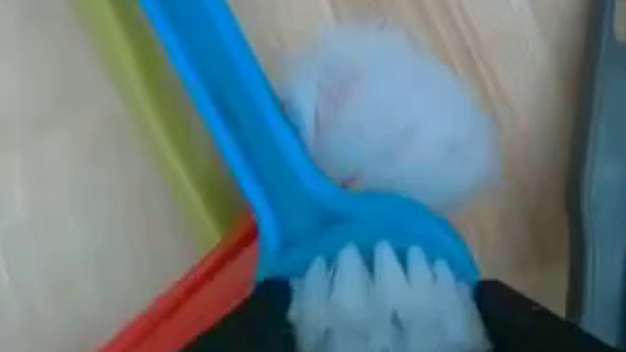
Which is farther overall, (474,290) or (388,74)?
(388,74)

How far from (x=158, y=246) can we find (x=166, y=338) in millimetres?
21

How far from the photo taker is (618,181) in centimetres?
14.8

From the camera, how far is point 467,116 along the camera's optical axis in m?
0.15

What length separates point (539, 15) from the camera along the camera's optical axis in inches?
6.44

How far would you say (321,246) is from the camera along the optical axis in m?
0.11

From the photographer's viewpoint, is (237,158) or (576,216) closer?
(237,158)

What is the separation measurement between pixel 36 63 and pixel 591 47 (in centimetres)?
12.6

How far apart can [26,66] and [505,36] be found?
0.11m

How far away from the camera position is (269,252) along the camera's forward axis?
0.12 meters

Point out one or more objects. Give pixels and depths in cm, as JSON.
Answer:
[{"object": "blue brush", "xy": [235, 84], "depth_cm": 12.8}]

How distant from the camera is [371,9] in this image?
160mm

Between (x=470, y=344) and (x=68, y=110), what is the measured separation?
10.2 centimetres

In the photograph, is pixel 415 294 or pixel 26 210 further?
pixel 26 210

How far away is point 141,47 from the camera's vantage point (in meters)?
0.15

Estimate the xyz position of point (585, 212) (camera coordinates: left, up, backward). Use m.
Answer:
(-0.058, -0.008, -0.146)

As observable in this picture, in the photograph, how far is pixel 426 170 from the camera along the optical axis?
138mm

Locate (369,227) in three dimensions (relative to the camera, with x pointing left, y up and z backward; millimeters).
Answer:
(-9, -9, -113)
